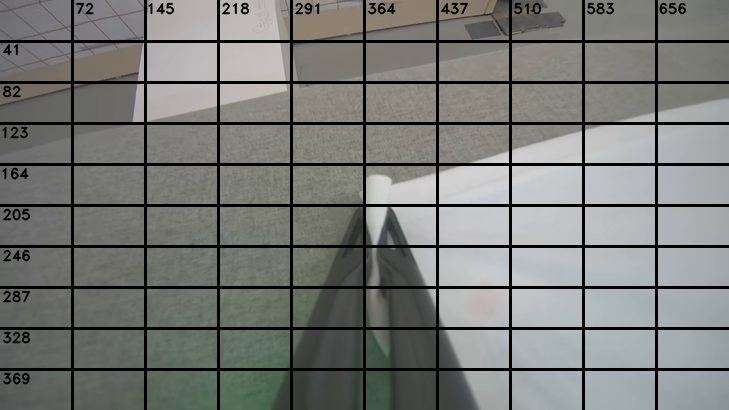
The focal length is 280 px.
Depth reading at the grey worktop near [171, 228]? 9.6cm.
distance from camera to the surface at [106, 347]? 8.1cm.
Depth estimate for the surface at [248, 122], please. 11.4cm.
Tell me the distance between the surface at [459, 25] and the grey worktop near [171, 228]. 71.8cm.
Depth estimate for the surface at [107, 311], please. 8.5cm.
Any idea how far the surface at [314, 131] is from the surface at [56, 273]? 10.5cm.
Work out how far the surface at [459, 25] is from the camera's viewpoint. 62.4cm.
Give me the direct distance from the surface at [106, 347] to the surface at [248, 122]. 9.0cm.
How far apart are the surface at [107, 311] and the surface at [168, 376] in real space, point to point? 3.1cm.
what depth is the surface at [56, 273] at 9.2cm.
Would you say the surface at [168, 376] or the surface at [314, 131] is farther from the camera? The surface at [314, 131].
